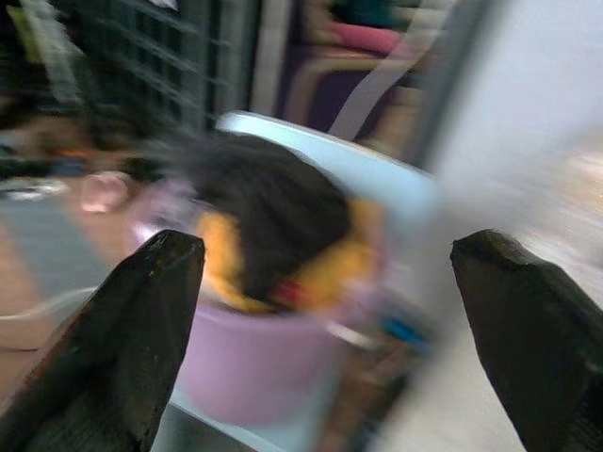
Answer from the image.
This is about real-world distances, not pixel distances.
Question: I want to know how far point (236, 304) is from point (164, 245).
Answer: 30.6 centimetres

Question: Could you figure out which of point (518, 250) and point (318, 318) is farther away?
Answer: point (318, 318)

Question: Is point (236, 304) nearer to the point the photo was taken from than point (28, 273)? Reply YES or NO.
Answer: YES

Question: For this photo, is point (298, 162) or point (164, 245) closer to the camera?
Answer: point (164, 245)

